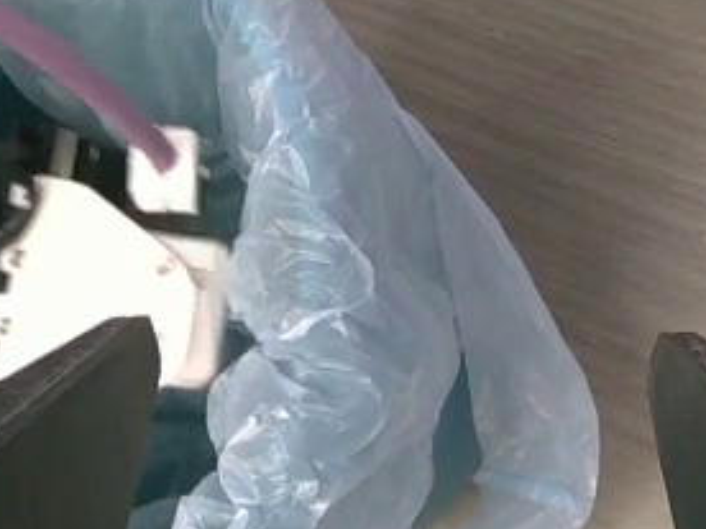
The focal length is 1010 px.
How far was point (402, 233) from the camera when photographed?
0.831 feet

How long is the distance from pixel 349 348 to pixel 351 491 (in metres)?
0.04

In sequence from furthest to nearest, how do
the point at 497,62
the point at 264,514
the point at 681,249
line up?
the point at 497,62, the point at 681,249, the point at 264,514

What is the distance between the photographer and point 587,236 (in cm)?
48.1

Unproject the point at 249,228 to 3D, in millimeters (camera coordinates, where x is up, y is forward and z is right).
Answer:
(9, 238, -24)

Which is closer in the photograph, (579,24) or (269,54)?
(269,54)

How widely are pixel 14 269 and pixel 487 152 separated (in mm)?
277

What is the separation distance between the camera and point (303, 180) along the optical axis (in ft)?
0.76

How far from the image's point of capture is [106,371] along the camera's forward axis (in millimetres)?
132

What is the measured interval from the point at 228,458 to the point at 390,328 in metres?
0.05

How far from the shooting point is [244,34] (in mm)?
240

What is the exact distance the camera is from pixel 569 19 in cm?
50.3

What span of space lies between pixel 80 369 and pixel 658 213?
391 mm

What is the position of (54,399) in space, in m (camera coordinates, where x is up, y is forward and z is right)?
(-0.015, 0.114, -0.033)

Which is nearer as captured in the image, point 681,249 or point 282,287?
point 282,287

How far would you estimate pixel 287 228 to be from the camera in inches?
9.12

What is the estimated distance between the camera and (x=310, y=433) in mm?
226

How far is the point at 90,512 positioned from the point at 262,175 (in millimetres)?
121

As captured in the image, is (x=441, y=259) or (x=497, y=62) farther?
(x=497, y=62)

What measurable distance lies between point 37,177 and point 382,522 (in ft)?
0.46

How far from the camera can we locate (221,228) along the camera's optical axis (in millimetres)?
277

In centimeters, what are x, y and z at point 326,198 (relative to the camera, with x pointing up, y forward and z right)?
(1.5, 23.0, -0.6)

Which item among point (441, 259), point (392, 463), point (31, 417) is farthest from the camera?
point (441, 259)
